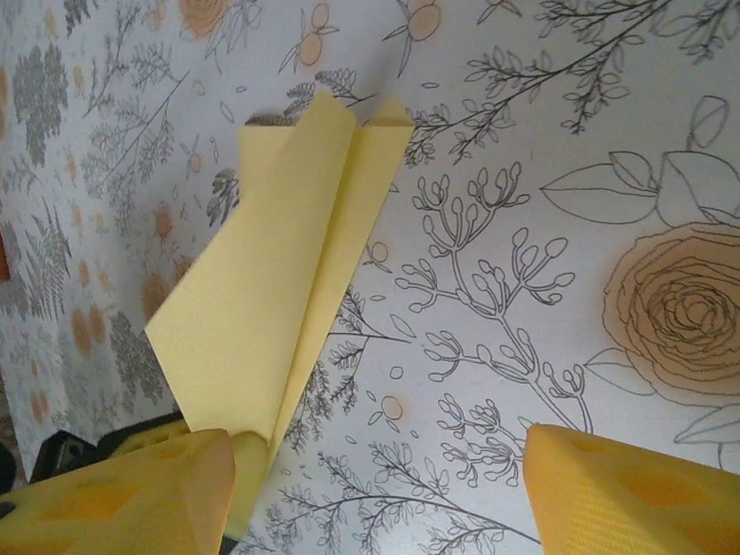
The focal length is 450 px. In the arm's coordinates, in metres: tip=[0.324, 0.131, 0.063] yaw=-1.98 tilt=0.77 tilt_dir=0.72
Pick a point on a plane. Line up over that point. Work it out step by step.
Plane: at (272, 301)
Where the gripper would land: (493, 379)
Gap right in the image: about -0.070 m
Gap up in the image: about 0.019 m
Image right, in the arm's axes = (cos(yaw), sin(yaw)) = (cos(-1.98), sin(-1.98)) = (-0.398, -0.917)
Image up, in the arm's axes = (-sin(yaw), cos(yaw)) = (0.917, -0.398)
Move = gap right * image right + gap up * image up = -0.070 * (-0.398, -0.917) + 0.019 * (0.917, -0.398) = (0.045, 0.057) m
Goal = tip + move = (0.324, 0.131) + (0.045, 0.057) = (0.369, 0.188) m
Distance to move = sqrt(0.045^2 + 0.057^2) = 0.073 m
Lined up before the move (within 0.02 m)? 0.073 >= 0.02, so no
